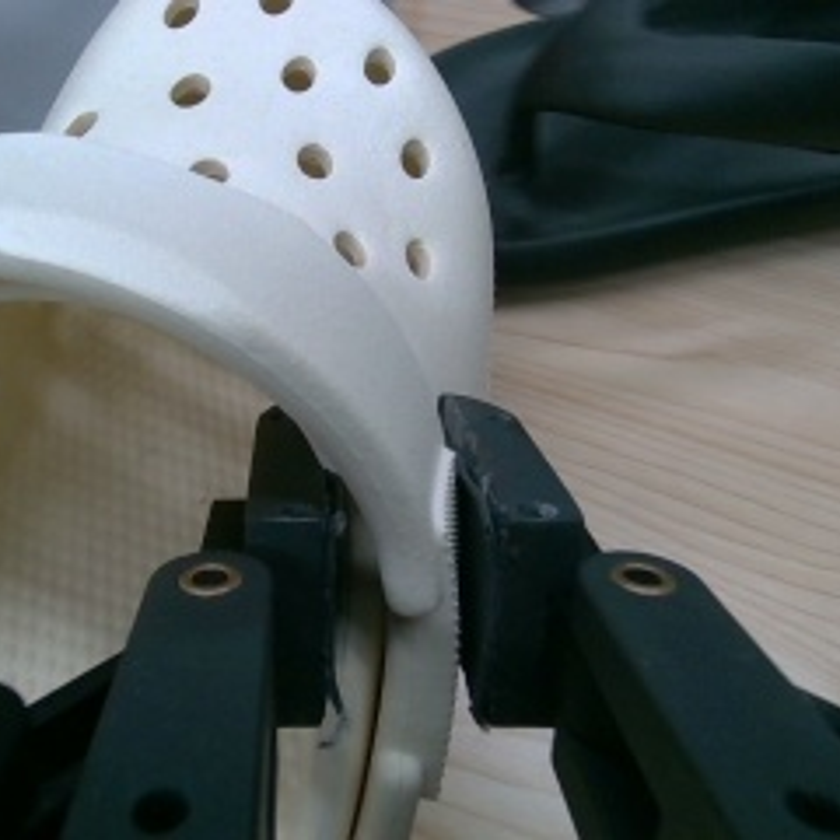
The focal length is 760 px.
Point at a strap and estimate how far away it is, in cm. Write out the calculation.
Location: (803, 96)
Edge pixels: (787, 144), (801, 44)
Span in pixels = √((801 − 787)² + (144 − 44)²) = 101 px
Actual span ≈ 2.6 cm
Depth = focal length × actual span / span in pixels = 760 × 2.6 / 101 = 19.6 cm
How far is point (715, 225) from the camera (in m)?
0.229
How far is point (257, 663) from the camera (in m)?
0.061
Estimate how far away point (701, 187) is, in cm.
23.2
